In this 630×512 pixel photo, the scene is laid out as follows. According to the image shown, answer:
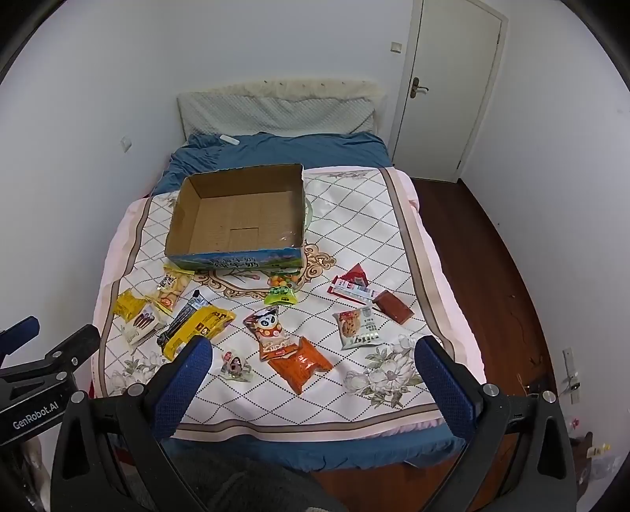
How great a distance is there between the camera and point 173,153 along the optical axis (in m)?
1.372

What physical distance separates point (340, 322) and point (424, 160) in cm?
211.7

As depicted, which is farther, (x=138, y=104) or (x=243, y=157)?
(x=243, y=157)

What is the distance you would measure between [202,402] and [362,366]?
0.319 meters

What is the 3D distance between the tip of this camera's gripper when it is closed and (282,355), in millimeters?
337

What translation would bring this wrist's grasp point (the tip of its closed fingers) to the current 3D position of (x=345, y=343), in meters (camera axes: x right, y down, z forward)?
(0.058, 0.112, 0.318)

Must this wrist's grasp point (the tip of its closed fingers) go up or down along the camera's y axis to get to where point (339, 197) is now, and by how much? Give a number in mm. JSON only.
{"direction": "up", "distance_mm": 228}

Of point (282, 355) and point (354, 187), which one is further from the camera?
point (354, 187)

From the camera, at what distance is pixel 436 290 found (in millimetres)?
510

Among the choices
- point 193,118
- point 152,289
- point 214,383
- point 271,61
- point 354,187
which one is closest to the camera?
point 214,383

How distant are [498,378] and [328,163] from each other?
1.724m

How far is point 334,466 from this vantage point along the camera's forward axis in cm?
53.2

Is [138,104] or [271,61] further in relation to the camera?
[271,61]

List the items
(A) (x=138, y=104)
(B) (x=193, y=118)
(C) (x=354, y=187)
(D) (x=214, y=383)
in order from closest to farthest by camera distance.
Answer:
(D) (x=214, y=383) < (C) (x=354, y=187) < (A) (x=138, y=104) < (B) (x=193, y=118)

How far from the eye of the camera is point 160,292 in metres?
0.496

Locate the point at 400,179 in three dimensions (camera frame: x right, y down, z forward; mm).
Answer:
(256, -259, 665)

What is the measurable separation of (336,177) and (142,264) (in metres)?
0.622

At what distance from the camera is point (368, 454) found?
1.692ft

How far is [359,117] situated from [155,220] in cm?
155.1

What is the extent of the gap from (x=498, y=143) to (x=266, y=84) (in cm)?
195.0

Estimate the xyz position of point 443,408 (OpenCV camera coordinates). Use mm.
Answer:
(57, 63, 82)

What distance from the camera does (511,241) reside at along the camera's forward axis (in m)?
1.551

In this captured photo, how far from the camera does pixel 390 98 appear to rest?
4.908 feet

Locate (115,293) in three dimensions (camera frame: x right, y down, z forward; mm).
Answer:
(-517, 71, 470)

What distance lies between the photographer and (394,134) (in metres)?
1.776

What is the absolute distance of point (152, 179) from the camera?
1196 millimetres

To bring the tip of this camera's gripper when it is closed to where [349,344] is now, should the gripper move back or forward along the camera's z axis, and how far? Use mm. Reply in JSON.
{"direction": "forward", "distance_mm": 313}
